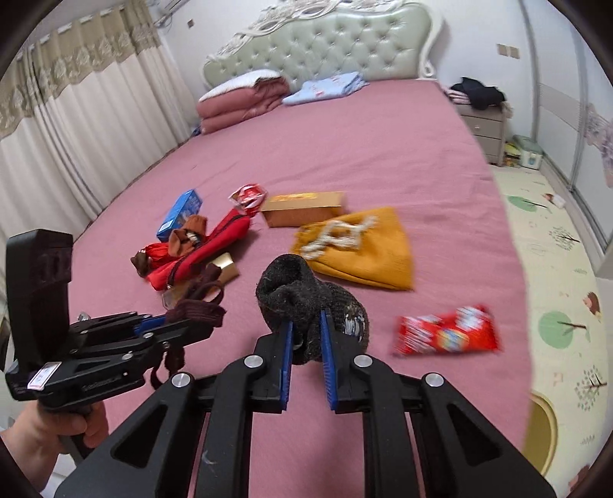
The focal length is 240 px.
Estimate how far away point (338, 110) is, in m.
0.849
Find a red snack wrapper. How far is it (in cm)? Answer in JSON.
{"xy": [446, 331], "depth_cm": 16.6}
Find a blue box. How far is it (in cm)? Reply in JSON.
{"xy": [179, 208], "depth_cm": 45.2}
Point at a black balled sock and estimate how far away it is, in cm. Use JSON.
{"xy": [302, 299], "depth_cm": 10.9}
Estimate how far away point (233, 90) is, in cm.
124.6
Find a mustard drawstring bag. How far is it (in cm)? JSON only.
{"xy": [360, 249], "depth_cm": 24.8}
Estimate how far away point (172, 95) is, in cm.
166.0
